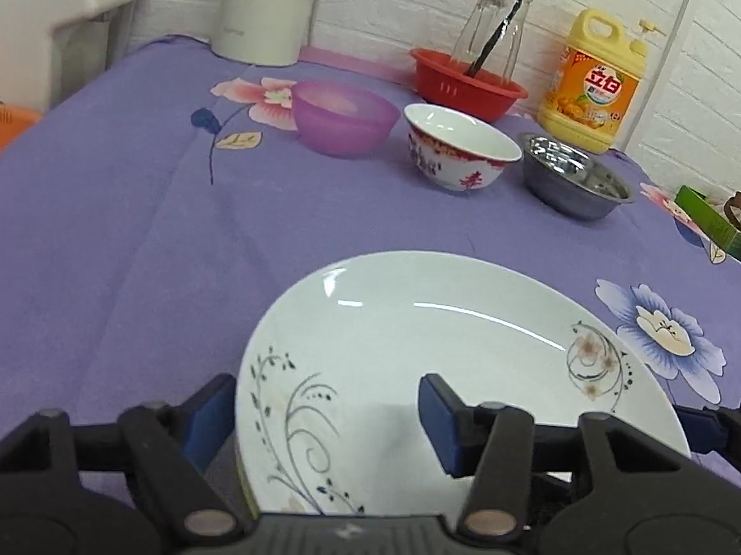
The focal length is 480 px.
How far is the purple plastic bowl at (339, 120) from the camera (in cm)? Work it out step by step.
Real span ≈ 8.7 cm
Opposite edges: (292, 109), (390, 132)
Span in the image = √((390 − 292)² + (132 − 109)²) = 101 px
Distance from the camera = focal length × real span ÷ span in the image = 480 × 8.7 ÷ 101 = 41.3 cm
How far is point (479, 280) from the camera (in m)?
0.21
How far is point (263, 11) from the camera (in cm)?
57.0
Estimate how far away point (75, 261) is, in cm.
22.8
